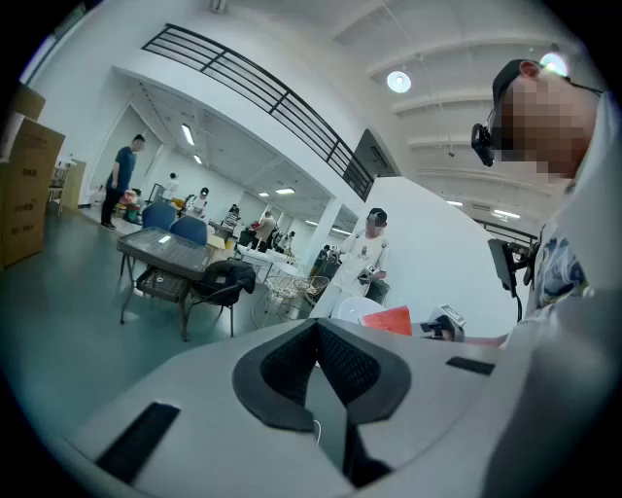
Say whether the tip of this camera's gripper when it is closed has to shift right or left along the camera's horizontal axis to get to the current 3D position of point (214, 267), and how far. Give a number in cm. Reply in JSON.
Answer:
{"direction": "left", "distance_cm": 97.8}

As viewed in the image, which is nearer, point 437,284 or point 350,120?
point 437,284

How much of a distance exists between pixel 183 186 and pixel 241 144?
4771 millimetres

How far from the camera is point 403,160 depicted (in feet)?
14.995

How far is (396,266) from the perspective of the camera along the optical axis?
2.978 m

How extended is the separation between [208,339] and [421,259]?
371.0 centimetres

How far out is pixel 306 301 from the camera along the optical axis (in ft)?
10.601

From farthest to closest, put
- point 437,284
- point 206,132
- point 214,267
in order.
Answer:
point 206,132, point 437,284, point 214,267

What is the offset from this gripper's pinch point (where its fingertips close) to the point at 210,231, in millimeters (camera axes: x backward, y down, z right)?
(-2498, -391, -2080)

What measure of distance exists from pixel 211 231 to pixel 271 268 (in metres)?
1.487

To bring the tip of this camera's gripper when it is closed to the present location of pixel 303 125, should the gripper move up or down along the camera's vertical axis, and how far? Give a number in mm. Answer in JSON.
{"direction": "up", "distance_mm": 2625}

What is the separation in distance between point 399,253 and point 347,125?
3545 mm

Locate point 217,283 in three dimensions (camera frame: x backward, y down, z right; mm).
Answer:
(-1153, 319, -851)

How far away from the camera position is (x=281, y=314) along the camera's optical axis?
215.3cm

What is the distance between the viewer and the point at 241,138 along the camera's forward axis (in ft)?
8.840

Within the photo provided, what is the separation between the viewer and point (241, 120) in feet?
5.895

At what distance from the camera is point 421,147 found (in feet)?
13.529

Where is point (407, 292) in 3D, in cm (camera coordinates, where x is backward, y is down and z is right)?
(-268.2, 92.9, 196.7)

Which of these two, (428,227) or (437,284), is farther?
(428,227)

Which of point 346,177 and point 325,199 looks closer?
point 346,177

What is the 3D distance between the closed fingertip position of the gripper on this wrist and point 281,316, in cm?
227.1

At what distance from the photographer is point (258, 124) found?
1965 mm

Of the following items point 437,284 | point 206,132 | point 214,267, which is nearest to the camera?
point 214,267

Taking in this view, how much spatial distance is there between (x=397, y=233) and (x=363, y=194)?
165.3 cm

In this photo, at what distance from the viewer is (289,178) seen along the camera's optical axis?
13.491 feet

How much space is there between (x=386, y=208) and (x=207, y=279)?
3902 millimetres

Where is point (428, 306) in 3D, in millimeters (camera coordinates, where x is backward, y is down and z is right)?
(-2381, 1185, 2298)
